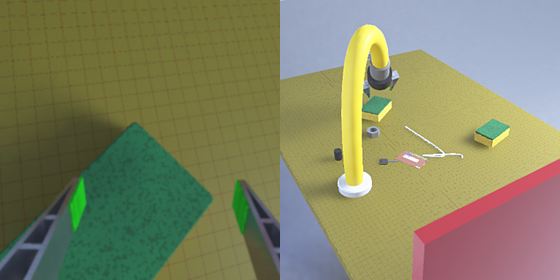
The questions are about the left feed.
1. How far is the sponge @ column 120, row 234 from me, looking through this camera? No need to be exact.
The camera is 17 centimeters from the sponge @ column 120, row 234.
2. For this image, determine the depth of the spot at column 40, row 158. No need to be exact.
Estimated at 20 centimeters.
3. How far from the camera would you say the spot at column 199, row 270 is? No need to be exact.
The depth is 20 centimeters.
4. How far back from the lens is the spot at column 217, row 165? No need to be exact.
22 centimeters from the camera.
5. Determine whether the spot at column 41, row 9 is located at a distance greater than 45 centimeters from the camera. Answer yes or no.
No
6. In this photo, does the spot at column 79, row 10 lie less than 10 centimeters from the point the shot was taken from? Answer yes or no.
No
